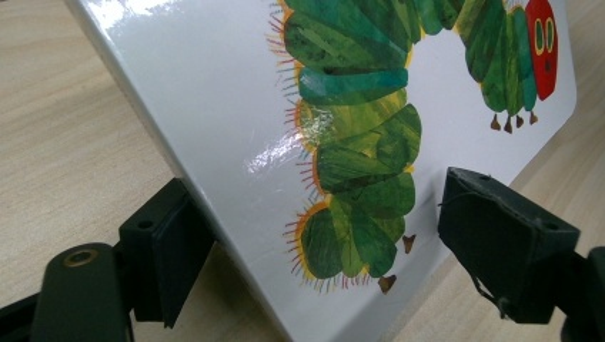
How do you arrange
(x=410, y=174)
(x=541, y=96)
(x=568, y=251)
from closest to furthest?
(x=568, y=251) → (x=410, y=174) → (x=541, y=96)

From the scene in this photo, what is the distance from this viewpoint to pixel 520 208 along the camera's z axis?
0.231ft

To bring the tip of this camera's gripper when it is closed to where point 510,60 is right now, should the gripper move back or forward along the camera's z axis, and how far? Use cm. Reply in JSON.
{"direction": "forward", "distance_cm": 2.0}

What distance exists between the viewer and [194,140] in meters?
0.06

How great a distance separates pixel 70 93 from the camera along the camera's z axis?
0.400 ft

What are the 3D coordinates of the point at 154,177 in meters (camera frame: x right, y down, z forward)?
(-0.054, 0.002, 0.113)

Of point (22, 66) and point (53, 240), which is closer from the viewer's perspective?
point (53, 240)

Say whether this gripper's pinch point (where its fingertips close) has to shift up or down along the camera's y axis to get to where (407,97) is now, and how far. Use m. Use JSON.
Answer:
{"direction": "up", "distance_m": 0.029}

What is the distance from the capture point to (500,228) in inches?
2.84

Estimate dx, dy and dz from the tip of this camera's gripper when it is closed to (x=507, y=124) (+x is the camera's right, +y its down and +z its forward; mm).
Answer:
(81, -28, 23)

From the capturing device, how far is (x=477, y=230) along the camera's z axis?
81 mm

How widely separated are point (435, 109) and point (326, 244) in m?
0.06

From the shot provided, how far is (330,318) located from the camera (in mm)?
78

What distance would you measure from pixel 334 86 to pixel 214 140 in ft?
0.11

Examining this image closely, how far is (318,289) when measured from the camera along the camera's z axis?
7.7 cm

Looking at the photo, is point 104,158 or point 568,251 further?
point 104,158

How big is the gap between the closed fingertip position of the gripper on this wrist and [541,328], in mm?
94

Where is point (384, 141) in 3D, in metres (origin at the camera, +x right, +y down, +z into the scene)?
(0.023, -0.008, 0.086)

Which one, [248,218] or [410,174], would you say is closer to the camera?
[248,218]

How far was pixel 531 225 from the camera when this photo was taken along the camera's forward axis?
0.210ft

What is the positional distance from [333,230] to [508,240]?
40 mm

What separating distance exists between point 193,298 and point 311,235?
0.05 metres

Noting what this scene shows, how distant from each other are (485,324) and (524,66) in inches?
4.62

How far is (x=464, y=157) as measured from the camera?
11.0cm

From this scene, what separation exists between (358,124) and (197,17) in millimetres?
45

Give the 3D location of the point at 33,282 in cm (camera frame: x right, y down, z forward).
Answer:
(-7.8, 3.3, 9.0)

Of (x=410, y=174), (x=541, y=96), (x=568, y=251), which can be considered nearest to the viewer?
(x=568, y=251)
